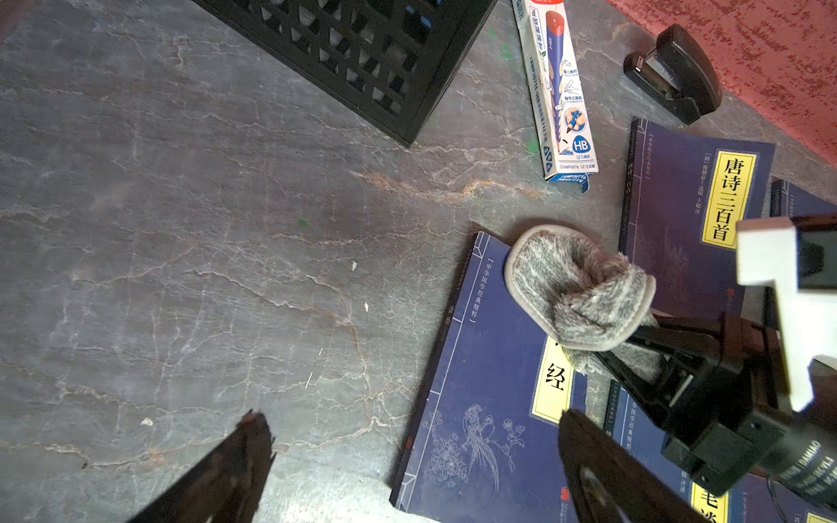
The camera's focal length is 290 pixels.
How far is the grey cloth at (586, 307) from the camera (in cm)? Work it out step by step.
Physical size ≈ 7.7 cm
Opposite edges: (564, 350), (614, 255)
Size in the image = √((614 - 564)² + (350 - 255)²) = 107 px
Depth = focal length · physical size / size in the image = 290 · 7.7 / 107 = 20.9 cm
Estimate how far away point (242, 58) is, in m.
0.210
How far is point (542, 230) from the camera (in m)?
0.248
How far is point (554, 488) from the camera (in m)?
0.223
